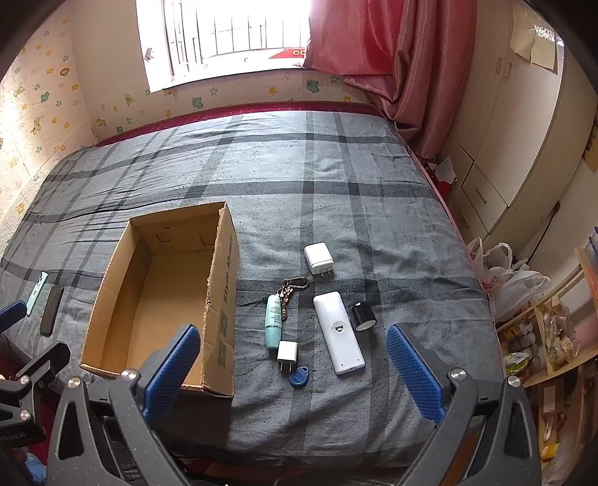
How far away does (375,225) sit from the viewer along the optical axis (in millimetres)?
480

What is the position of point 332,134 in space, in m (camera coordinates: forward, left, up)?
(0.743, -0.138, 0.454)

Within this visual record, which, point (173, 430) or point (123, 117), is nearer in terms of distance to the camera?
point (173, 430)

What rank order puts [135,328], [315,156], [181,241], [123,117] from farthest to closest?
[123,117] → [315,156] → [181,241] → [135,328]

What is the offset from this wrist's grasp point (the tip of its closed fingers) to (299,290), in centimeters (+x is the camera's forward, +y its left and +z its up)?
(27.2, -0.7, -1.8)

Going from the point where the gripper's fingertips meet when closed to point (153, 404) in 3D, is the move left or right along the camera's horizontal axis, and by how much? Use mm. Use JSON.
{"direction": "left", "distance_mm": 53}

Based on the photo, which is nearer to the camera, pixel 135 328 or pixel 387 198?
pixel 135 328

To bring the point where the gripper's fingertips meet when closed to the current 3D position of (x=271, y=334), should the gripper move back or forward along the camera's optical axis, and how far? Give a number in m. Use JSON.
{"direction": "forward", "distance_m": 0.206}

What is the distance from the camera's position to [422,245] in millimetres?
439

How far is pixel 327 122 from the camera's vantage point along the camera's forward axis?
0.79 m

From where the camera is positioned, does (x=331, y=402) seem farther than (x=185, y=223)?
No

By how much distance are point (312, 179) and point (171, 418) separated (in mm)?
617

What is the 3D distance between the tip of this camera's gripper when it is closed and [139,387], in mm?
91

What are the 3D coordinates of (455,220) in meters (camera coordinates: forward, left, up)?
(1.130, -0.971, 0.236)

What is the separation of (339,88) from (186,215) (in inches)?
47.28

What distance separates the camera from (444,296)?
35.9 centimetres

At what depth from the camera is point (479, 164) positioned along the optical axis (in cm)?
85.0

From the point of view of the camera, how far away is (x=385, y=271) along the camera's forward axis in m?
0.41

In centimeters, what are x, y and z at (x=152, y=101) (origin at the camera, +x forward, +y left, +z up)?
(102.3, 93.2, 103.5)

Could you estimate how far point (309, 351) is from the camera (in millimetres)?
333

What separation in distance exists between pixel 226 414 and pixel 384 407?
0.23 meters

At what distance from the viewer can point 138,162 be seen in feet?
2.37

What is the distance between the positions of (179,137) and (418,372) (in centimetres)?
106.3

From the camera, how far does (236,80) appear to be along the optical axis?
3.281 ft

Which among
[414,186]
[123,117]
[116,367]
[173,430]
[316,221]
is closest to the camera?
[173,430]

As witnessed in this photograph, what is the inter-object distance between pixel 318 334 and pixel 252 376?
0.405 feet

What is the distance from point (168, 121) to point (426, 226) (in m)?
1.50
